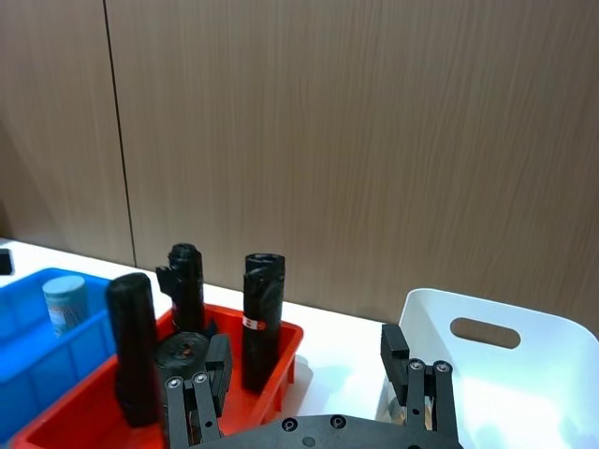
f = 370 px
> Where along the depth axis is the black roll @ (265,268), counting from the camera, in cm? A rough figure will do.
The camera is 40 cm from the black roll @ (265,268).
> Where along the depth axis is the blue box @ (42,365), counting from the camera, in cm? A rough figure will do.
The camera is 39 cm from the blue box @ (42,365).
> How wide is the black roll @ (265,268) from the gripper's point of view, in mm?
Around 43 mm, I'd say.
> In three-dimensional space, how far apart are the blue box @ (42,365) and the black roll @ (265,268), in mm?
Straight line: 256 mm.
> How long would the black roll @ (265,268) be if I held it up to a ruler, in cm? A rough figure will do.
Somewhere around 16 cm.
